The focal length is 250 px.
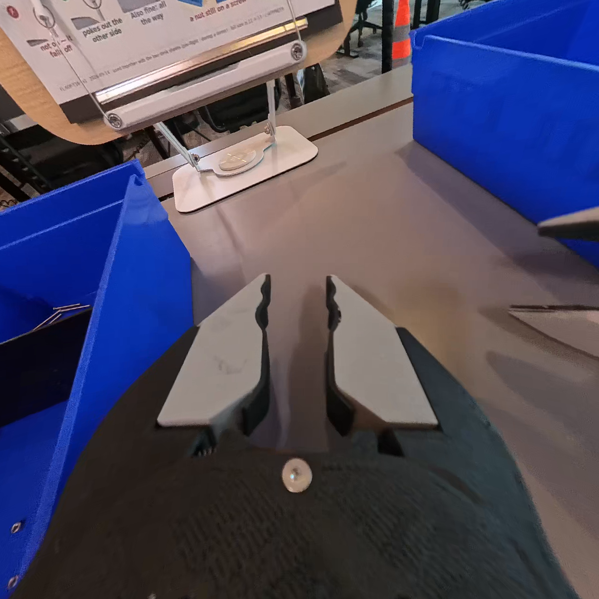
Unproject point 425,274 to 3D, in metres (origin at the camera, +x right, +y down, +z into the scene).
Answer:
(0.102, -0.021, 0.204)

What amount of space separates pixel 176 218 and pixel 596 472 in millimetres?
436

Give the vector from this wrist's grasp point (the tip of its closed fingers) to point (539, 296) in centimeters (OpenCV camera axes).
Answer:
(16.5, 1.2, 1.9)

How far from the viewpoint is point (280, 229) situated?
0.933 ft

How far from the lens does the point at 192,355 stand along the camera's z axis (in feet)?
0.267

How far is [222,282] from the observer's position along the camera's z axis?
0.253 metres

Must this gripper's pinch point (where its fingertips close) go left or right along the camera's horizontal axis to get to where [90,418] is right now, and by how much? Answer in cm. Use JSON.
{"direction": "left", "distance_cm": 7.0}

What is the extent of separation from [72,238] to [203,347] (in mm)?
255

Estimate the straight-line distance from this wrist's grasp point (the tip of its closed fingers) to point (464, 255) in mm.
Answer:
148

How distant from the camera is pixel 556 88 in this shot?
15.4 centimetres

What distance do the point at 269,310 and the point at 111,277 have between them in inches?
4.65

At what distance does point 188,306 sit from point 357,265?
15.6 centimetres

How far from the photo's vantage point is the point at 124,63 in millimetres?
233

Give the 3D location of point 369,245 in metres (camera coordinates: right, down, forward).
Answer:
(0.066, -0.051, 0.238)

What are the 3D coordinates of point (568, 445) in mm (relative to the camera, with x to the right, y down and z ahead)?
(134, 72, 125)

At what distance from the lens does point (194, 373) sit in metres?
0.075

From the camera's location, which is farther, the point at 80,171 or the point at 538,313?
the point at 80,171

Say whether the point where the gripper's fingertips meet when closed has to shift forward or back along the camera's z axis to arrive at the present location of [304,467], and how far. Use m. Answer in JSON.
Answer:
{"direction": "back", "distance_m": 0.101}

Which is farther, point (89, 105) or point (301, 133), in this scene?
point (301, 133)

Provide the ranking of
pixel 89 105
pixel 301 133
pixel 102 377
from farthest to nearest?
pixel 301 133 > pixel 89 105 > pixel 102 377

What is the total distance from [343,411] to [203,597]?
45mm

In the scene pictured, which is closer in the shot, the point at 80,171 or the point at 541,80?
the point at 541,80

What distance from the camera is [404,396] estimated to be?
0.069 metres

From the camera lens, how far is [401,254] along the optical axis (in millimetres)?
222

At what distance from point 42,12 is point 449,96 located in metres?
0.351

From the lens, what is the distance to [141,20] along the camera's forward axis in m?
0.220

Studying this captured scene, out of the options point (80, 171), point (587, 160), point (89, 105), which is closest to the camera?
point (587, 160)
